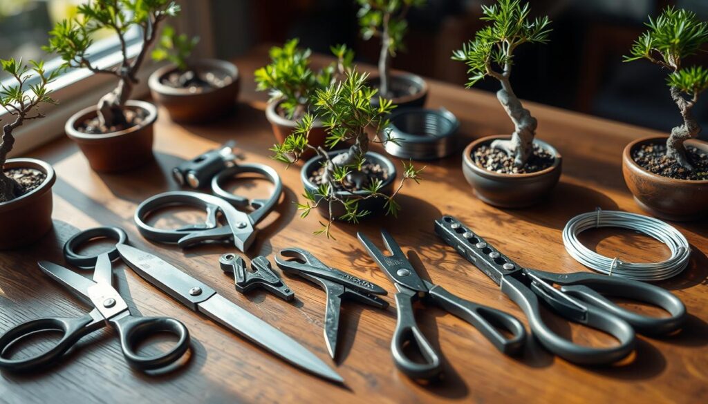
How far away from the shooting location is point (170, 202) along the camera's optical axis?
1.08 m

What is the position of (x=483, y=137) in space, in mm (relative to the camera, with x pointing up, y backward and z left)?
(122, -1236, -244)

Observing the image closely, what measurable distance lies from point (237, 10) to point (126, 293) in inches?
49.9

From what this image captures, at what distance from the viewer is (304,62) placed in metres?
1.16

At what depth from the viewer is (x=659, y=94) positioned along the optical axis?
1.97 m

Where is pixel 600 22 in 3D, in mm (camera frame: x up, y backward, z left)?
(620, -2268, -850)

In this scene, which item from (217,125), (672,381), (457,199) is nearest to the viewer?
(672,381)

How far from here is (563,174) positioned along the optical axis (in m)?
1.12

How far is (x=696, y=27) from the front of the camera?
0.86 m

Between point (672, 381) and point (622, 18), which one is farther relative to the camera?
point (622, 18)

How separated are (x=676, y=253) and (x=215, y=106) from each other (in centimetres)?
86

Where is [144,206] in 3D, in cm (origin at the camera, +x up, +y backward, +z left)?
(-1, -104, 33)

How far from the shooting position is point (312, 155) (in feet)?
3.89

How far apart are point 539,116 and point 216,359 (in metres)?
0.82

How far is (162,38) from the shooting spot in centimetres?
149

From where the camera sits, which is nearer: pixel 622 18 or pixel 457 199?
pixel 457 199

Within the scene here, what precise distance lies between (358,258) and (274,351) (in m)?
0.22

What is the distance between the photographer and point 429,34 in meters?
2.24

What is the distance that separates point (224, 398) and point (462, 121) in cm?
78

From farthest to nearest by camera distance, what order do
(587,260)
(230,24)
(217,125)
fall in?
(230,24) > (217,125) > (587,260)

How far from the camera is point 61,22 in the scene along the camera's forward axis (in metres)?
1.05

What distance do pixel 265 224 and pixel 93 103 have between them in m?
0.57

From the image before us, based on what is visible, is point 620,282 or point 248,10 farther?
point 248,10
